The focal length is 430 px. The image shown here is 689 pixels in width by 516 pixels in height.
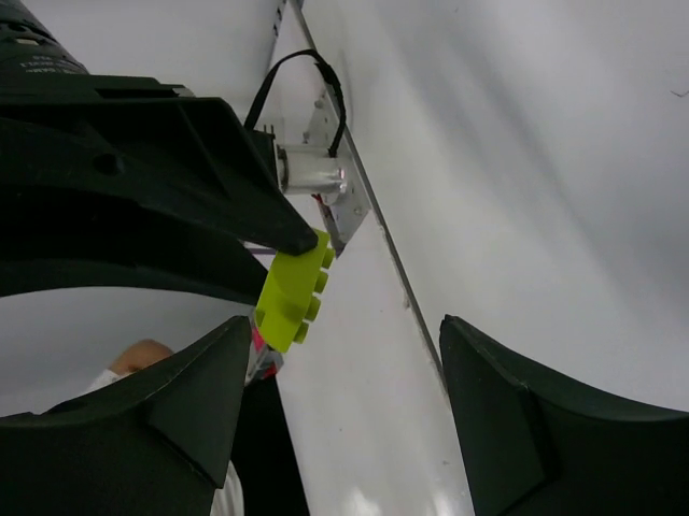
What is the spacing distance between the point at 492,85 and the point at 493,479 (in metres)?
0.309

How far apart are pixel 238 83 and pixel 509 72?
0.662 metres

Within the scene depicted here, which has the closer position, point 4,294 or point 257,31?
point 4,294

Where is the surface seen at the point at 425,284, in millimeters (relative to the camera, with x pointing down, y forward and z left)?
(22, 438, -76)

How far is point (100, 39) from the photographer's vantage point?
26.80 inches

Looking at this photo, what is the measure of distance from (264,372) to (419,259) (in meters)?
0.706

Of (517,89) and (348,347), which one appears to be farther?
(348,347)

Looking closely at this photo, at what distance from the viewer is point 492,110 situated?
333 millimetres

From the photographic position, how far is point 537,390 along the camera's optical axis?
0.266 feet

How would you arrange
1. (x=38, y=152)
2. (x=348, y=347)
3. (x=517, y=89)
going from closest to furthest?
(x=38, y=152), (x=517, y=89), (x=348, y=347)

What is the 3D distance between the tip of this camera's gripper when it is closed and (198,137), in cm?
9.8

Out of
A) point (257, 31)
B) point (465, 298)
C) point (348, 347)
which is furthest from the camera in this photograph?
point (257, 31)

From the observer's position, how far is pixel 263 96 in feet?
1.705

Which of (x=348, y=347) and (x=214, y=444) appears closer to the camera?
(x=214, y=444)

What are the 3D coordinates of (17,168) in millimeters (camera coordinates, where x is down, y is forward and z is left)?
(-30, 133, 106)

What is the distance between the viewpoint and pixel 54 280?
6.74 inches

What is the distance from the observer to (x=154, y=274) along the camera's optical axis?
0.180m

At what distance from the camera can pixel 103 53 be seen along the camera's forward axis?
27.65 inches

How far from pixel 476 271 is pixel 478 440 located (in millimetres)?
275

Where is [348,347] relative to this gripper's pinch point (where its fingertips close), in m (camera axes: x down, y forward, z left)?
(0.101, 0.465, 0.003)

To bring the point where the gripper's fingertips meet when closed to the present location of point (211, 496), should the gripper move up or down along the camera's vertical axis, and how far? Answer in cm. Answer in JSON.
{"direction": "down", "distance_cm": 3.9}

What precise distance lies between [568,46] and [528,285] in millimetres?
165

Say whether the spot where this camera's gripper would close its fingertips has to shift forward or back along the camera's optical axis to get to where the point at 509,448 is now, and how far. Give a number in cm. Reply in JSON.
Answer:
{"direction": "back", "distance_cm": 6.2}

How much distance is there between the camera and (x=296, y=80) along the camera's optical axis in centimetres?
65.8

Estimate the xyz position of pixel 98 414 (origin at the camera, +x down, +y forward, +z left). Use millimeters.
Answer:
(24, 67, 41)

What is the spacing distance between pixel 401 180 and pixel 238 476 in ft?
2.900

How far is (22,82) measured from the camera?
0.138 m
